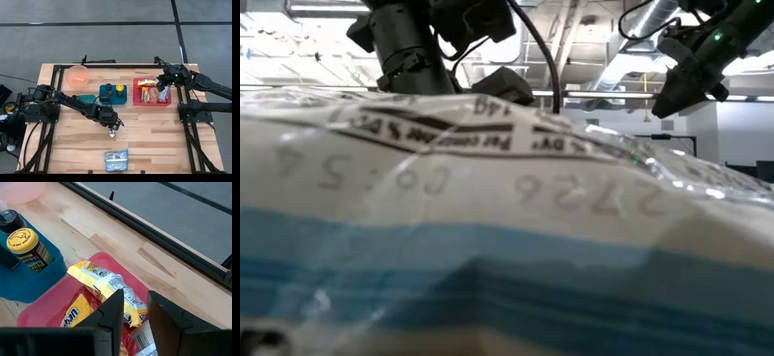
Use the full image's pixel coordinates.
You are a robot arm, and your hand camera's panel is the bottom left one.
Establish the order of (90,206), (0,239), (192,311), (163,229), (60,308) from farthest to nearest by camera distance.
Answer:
1. (163,229)
2. (90,206)
3. (0,239)
4. (60,308)
5. (192,311)

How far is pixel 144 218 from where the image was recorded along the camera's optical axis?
1608 millimetres

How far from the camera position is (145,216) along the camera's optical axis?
5.326 ft

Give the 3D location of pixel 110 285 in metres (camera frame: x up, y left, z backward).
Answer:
(-0.022, 0.007, -0.200)

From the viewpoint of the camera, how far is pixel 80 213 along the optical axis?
0.45m

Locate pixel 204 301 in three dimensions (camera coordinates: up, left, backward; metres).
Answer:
(-0.064, -0.174, -0.300)

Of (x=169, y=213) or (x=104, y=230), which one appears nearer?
(x=104, y=230)

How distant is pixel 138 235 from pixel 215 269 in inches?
7.31

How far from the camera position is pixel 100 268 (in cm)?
22.3

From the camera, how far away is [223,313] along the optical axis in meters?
0.28

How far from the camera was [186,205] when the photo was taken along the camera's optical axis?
5.480ft

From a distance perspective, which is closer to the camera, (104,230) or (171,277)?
(171,277)

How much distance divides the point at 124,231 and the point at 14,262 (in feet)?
0.89

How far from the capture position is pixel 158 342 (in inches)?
3.21

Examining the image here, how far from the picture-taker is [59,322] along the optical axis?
0.995ft

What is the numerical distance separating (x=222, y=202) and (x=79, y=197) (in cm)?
179.6

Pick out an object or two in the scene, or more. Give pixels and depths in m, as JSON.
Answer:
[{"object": "snack packets", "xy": [107, 280], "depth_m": 0.205}]

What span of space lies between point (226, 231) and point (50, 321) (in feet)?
5.60
